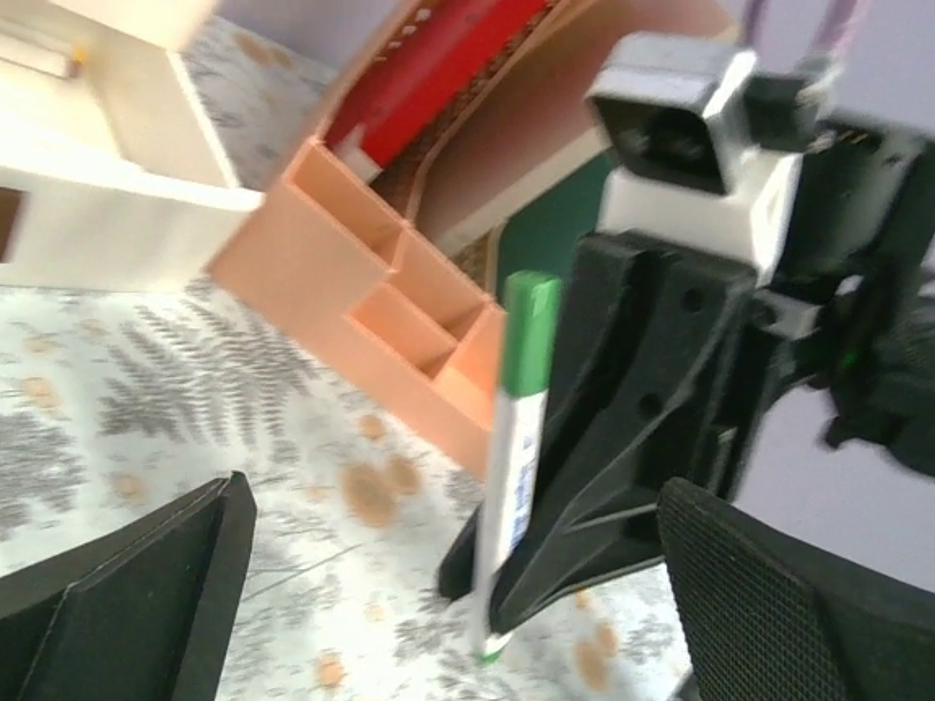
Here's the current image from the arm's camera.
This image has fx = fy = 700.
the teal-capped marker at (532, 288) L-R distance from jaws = 19 millimetres right.
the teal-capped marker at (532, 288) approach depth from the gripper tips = 48 millimetres.
